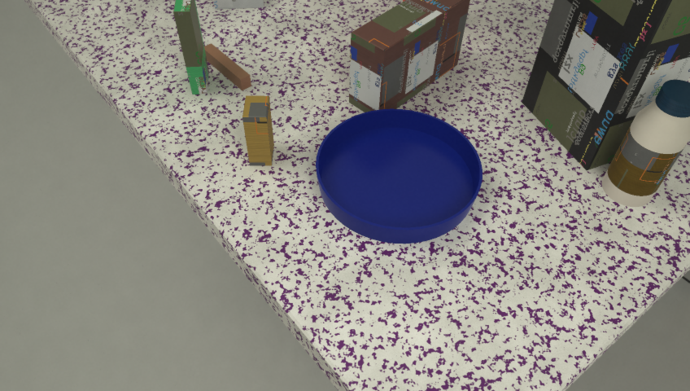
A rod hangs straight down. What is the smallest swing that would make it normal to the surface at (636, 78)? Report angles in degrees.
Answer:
90°
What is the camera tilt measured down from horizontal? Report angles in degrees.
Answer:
49°
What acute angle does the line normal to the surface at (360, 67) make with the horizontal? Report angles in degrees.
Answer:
0°
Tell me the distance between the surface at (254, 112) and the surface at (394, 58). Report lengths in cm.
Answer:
14.1 cm
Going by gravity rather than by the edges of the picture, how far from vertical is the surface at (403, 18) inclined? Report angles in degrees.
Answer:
90°
